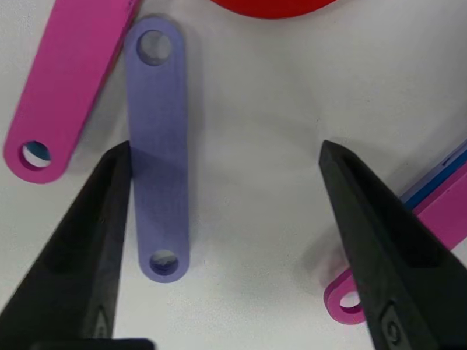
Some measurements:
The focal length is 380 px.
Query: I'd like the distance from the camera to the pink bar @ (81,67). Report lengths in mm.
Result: About 107 mm
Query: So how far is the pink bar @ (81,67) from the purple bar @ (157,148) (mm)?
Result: About 33 mm
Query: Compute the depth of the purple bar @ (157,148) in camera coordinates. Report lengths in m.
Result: About 0.120 m
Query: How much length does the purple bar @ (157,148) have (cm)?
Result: About 9.0 cm
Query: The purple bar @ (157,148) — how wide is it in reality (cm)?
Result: About 1.8 cm
